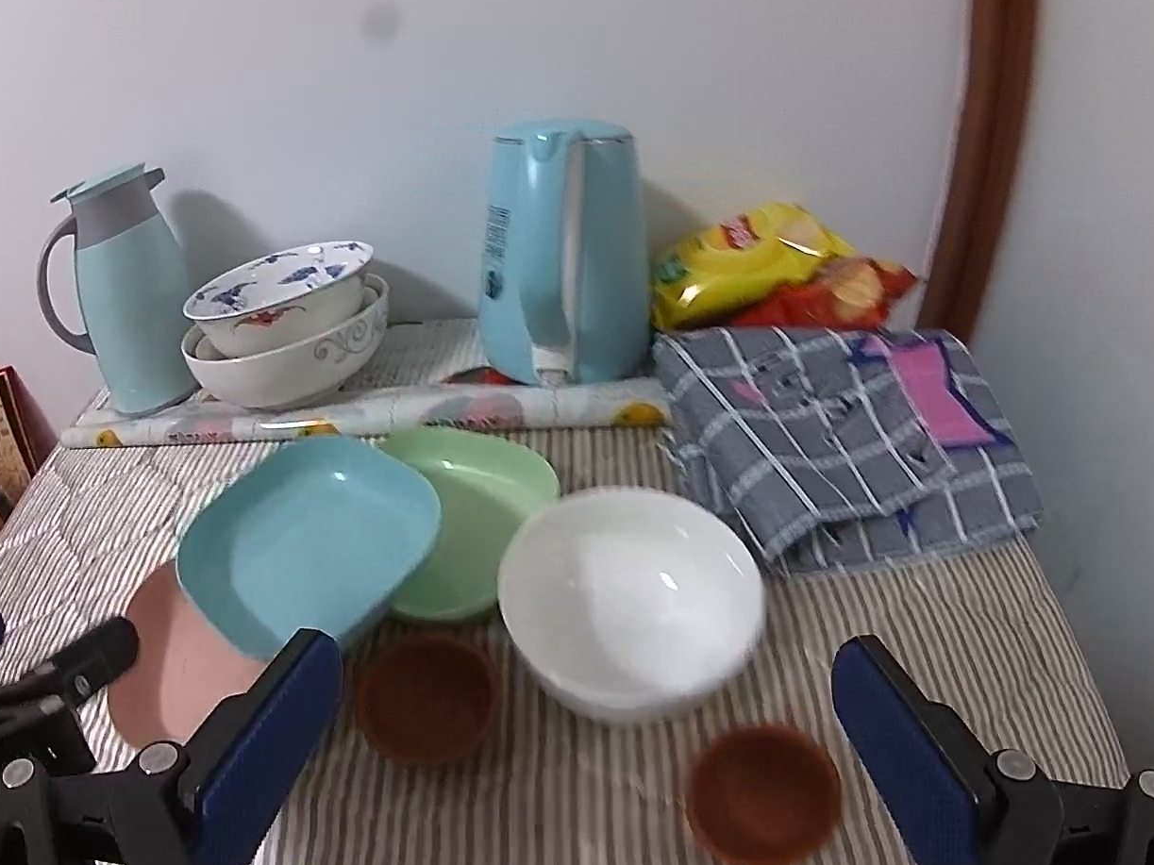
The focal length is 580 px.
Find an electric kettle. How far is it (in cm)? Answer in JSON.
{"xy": [567, 252], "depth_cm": 34.8}
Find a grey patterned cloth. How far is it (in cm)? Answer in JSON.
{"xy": [798, 435], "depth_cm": 36.4}
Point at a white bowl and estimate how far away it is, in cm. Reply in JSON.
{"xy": [630, 601], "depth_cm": 30.2}
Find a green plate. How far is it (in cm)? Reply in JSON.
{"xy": [489, 481], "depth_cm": 38.5}
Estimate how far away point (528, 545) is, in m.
0.28
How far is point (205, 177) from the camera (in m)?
0.44
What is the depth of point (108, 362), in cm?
41.6
